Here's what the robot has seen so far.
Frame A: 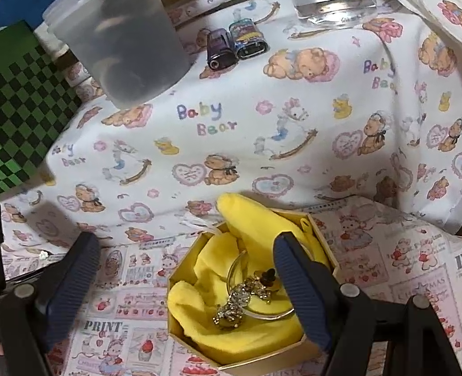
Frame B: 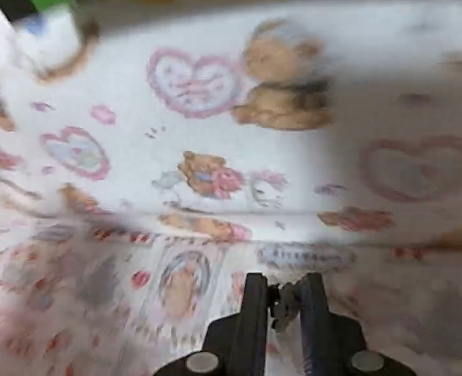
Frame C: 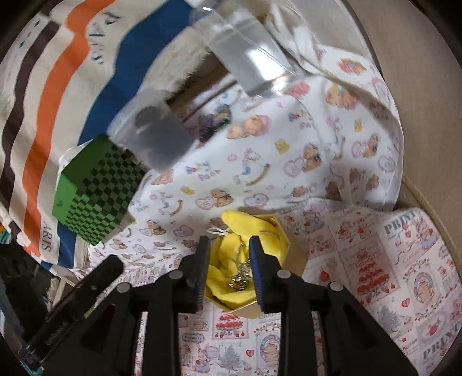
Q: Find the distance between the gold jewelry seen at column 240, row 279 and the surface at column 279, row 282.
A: 13.8 cm
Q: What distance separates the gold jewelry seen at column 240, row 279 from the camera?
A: 19.7 cm
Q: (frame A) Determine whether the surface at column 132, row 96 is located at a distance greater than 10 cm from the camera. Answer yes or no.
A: Yes
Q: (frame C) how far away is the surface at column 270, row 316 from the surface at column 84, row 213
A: 32.1 cm
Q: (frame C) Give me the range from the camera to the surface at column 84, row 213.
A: 22.8 cm
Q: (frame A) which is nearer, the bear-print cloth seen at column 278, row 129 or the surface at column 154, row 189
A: The bear-print cloth seen at column 278, row 129
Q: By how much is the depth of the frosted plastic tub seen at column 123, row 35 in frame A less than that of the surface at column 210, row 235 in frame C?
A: 14.1 cm
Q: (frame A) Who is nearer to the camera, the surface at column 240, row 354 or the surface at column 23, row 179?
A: The surface at column 240, row 354
